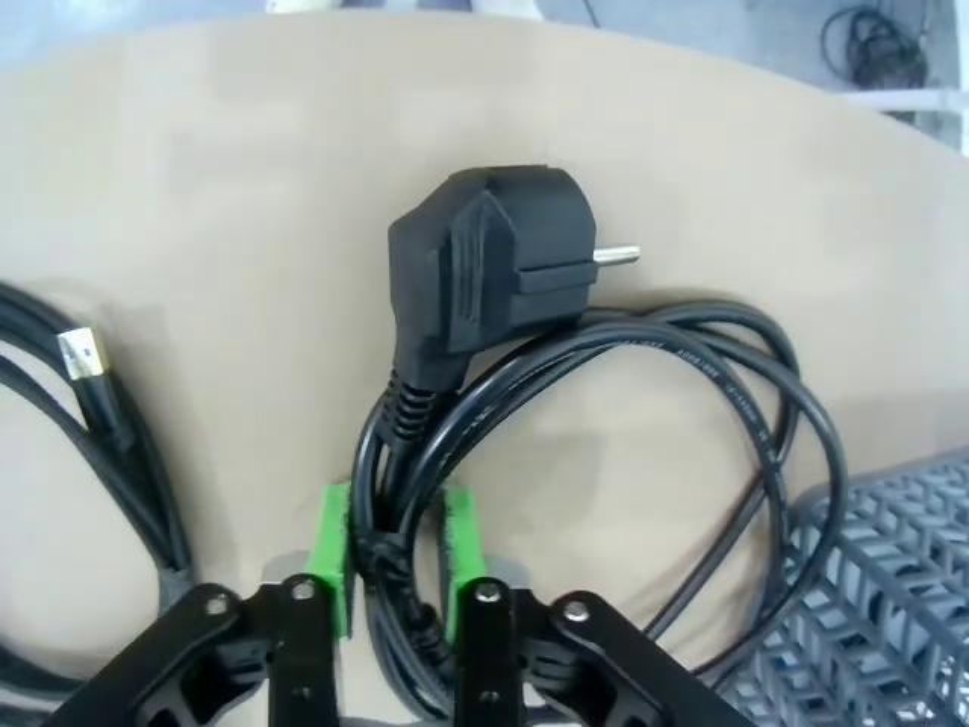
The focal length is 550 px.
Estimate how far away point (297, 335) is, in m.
0.132
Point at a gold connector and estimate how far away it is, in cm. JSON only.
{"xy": [85, 356], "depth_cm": 11.1}
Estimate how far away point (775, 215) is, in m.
0.144
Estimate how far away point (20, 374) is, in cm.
10.3
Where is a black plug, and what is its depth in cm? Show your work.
Position in the image: (485, 279)
Opposite edges: (414, 209), (509, 338)
Apparent span = √((509 − 414)² + (338 − 209)²) = 160 px
True span ≈ 3.3 cm
Distance from the camera = focal length × true span / apparent span = 550 × 3.3 / 160 = 11.3 cm
